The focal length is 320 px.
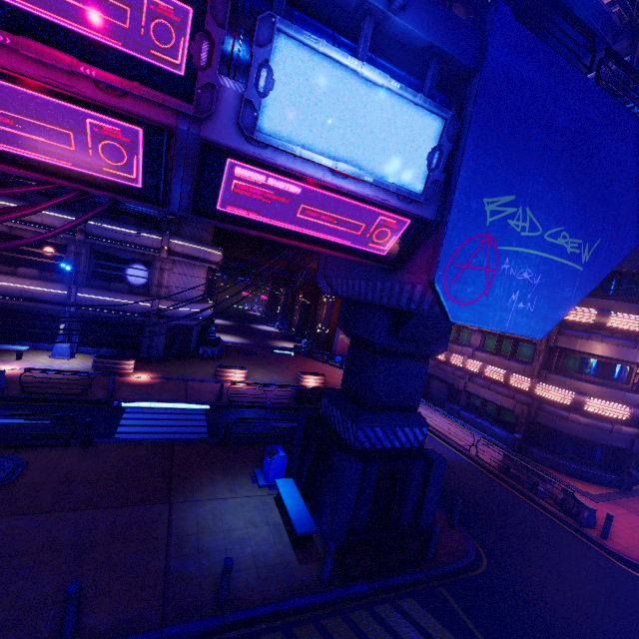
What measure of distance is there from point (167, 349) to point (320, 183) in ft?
76.2

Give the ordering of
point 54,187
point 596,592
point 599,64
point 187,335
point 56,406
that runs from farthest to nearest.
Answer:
point 187,335 → point 56,406 → point 596,592 → point 599,64 → point 54,187

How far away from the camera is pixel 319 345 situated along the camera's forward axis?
38156 millimetres

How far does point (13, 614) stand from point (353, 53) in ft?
41.2

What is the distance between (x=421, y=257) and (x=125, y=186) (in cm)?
583

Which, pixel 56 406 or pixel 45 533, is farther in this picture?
pixel 56 406

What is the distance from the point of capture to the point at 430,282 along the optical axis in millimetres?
6645

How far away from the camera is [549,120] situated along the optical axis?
23.3 ft

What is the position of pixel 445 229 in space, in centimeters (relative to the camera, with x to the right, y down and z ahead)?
(256, -183, 648)

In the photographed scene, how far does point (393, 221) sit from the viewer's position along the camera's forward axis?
6.66 meters

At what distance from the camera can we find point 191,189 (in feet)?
17.9

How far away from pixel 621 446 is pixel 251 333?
37.1 meters

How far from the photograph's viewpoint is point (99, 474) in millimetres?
10734

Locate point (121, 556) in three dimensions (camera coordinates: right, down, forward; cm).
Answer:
(-496, 594, 800)

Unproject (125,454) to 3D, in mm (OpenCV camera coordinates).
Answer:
(-7336, 5111, 12070)

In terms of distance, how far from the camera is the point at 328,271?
11484 millimetres

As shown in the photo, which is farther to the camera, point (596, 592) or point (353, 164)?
point (596, 592)

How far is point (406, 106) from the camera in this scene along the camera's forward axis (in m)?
5.52

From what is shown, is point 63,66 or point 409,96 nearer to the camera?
point 63,66

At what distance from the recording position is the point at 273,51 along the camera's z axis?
460 centimetres

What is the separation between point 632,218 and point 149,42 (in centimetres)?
1192

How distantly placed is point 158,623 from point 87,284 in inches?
841

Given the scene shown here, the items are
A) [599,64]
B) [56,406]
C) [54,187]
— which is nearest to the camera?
[54,187]
